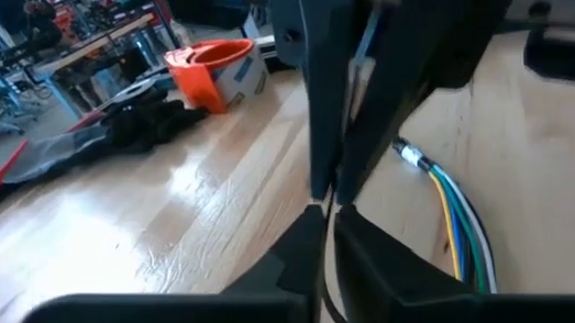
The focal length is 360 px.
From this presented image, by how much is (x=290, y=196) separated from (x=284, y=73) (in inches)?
10.07

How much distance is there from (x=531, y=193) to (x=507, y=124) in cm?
7.0

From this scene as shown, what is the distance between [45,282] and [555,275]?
12.89 inches

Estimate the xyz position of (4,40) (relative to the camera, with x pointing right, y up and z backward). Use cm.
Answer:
(-256.5, 110.4, -327.4)

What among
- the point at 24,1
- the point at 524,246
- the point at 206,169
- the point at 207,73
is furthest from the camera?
the point at 24,1

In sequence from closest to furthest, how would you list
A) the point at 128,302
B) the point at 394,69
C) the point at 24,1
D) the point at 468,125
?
the point at 128,302 → the point at 394,69 → the point at 468,125 → the point at 24,1

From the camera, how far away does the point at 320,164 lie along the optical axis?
84 mm

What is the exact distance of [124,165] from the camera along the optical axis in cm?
40.3

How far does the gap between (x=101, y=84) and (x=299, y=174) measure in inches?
153.92

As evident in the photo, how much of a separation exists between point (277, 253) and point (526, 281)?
136mm

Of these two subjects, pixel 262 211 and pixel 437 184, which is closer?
pixel 437 184

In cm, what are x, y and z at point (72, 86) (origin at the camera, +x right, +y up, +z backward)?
(-206.3, 72.2, -344.4)

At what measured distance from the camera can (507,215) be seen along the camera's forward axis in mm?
181

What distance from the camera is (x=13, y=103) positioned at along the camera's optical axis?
3649mm

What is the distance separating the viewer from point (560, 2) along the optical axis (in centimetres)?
10.3

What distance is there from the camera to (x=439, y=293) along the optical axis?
0.056 metres

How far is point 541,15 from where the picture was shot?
110mm

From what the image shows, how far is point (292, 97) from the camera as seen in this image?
398 millimetres

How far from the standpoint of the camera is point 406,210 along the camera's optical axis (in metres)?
0.209

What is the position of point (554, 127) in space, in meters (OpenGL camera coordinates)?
(0.171, 0.021, -0.221)

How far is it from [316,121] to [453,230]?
0.434ft

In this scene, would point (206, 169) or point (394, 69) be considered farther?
point (206, 169)
